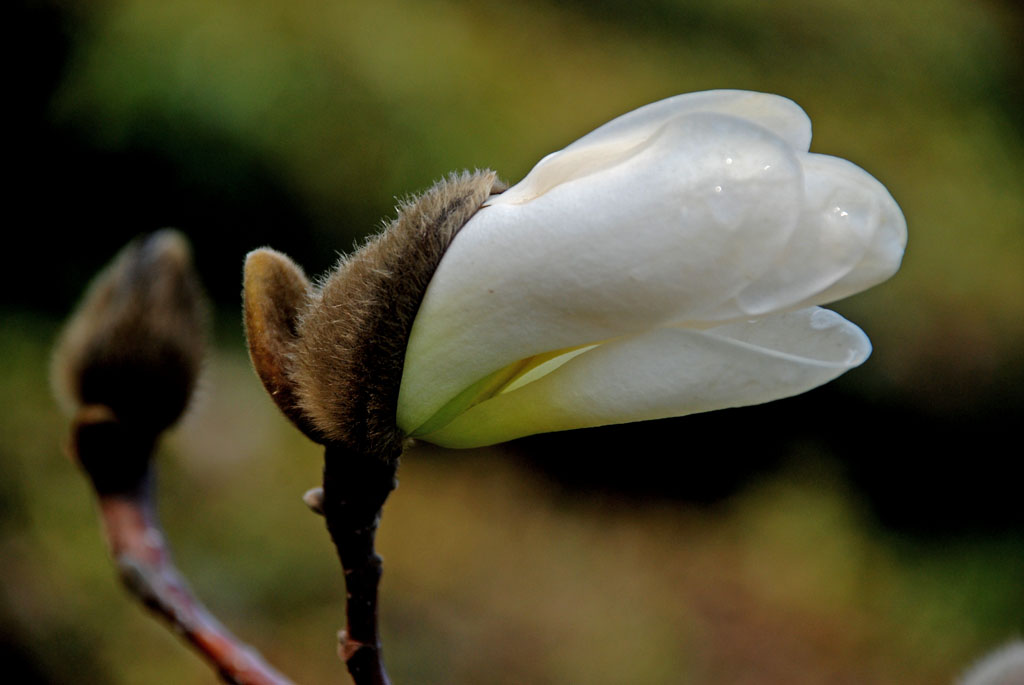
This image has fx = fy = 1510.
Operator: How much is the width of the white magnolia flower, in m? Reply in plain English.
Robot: 0.025 metres
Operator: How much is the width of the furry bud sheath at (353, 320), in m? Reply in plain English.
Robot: 0.017 metres
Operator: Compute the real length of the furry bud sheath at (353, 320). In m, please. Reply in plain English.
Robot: Probably 0.027 metres.
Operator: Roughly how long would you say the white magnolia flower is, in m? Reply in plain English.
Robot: Probably 0.044 metres.
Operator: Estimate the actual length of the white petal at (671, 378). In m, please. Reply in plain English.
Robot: Probably 0.039 metres.
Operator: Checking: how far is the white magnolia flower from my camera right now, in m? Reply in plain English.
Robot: 0.124 metres, roughly.
